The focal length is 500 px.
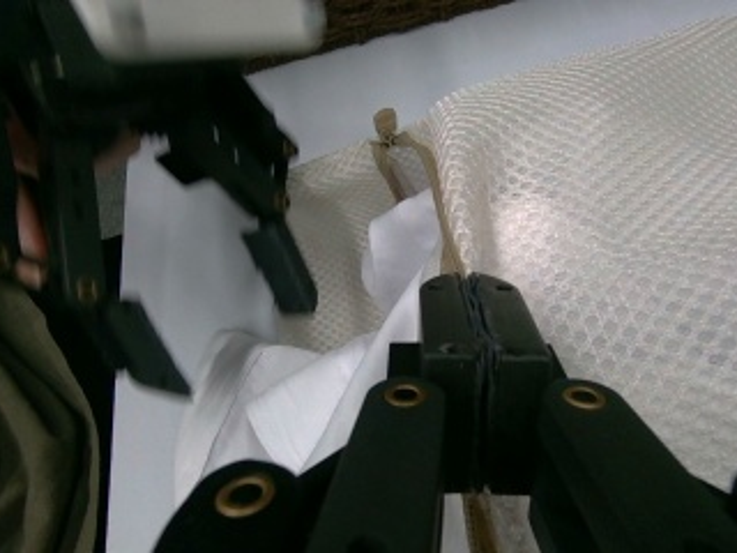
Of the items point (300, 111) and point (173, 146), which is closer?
point (173, 146)

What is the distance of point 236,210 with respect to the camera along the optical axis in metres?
0.289

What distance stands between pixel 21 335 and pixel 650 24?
467mm

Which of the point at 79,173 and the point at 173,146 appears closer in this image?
the point at 79,173

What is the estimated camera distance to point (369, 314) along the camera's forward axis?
23.6cm

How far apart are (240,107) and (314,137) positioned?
0.346 ft

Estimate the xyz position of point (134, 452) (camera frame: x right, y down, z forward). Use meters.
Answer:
(-0.108, 0.082, 0.243)

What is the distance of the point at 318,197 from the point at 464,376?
0.201 meters

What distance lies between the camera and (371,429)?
6.5 centimetres

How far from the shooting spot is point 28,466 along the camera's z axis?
331 mm

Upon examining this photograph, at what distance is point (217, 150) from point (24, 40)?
6.0cm

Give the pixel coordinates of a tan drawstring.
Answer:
[385,127]

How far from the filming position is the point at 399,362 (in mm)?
87

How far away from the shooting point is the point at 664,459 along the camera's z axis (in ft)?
0.184

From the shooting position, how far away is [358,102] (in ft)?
0.989

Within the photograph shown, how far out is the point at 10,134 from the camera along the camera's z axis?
6.17 inches

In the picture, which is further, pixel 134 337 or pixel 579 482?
pixel 134 337

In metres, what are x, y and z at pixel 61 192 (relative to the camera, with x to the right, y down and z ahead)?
(-0.090, -0.025, 0.155)
